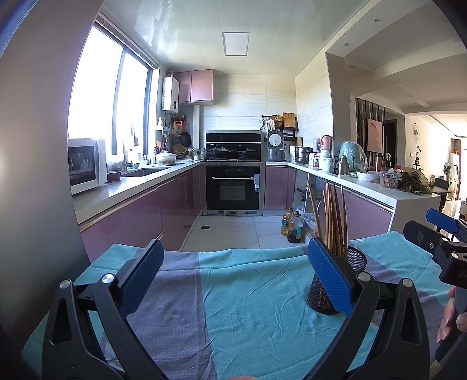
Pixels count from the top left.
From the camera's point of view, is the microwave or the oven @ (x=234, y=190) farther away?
The oven
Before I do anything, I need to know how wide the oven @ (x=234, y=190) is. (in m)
0.82 metres
